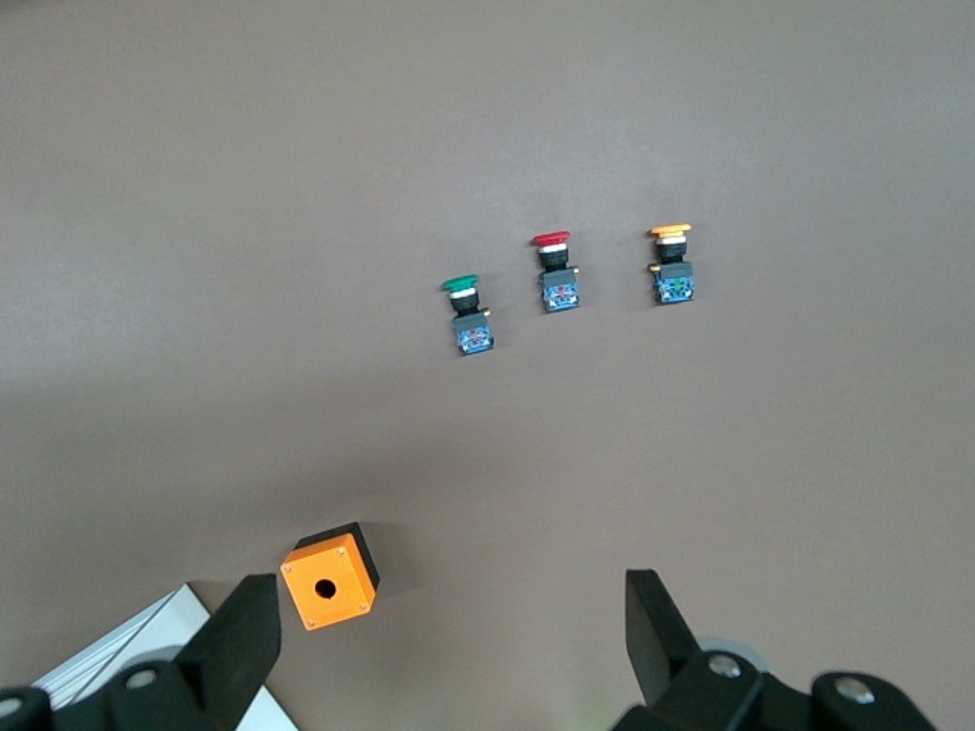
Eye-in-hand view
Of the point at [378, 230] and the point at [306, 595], the point at [378, 230] is lower.
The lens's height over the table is 25 in.
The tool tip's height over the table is 19 in.
